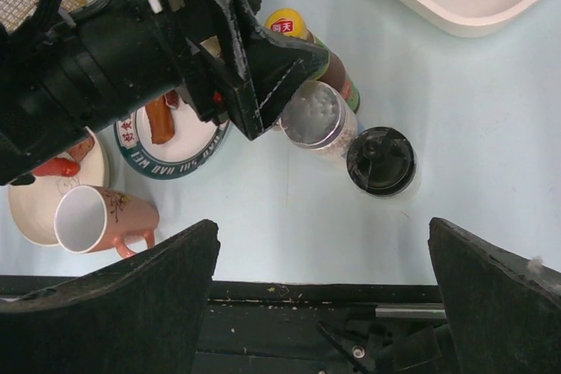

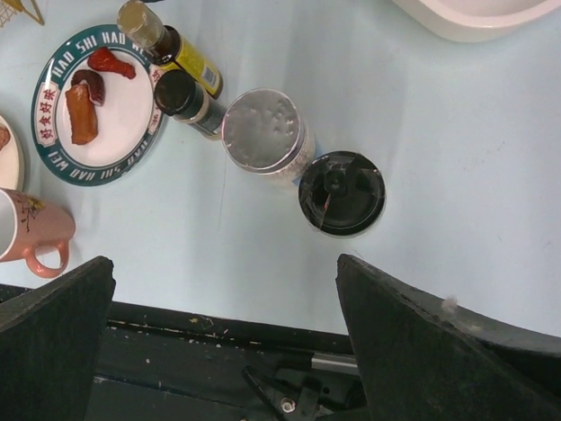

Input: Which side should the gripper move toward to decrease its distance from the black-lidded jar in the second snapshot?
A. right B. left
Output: B
